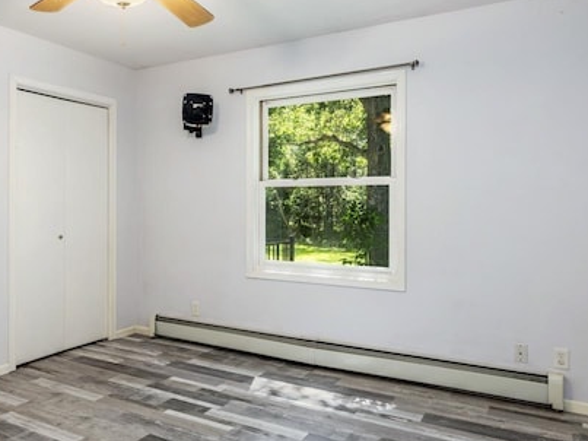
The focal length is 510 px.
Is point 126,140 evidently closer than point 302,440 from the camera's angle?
No

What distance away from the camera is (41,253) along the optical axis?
3.86 meters

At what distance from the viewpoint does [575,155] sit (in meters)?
3.21

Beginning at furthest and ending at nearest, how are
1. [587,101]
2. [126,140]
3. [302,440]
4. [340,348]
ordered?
[126,140]
[340,348]
[587,101]
[302,440]

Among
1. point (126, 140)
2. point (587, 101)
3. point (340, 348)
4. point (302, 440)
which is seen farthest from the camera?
point (126, 140)

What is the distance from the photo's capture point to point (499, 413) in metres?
3.10

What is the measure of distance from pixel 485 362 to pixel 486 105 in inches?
65.4

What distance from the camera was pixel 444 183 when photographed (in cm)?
354

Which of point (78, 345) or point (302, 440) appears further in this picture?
point (78, 345)

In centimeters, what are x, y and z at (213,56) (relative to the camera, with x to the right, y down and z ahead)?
(-70, -142, 435)

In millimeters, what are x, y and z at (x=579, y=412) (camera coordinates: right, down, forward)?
(1677, 1140, 3187)

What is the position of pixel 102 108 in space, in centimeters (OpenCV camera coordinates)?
(-173, -101, 442)

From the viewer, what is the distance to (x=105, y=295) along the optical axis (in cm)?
447

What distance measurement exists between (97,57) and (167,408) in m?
3.01

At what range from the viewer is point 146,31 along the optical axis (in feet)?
12.1

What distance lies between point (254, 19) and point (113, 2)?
153 centimetres

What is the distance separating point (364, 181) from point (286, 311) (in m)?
1.20

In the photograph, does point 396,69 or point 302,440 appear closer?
point 302,440

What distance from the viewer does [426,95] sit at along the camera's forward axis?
3582mm

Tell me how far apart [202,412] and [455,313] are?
5.90 feet

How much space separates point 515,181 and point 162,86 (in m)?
3.05

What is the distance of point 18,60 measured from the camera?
3.60 m

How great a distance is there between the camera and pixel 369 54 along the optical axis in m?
3.76
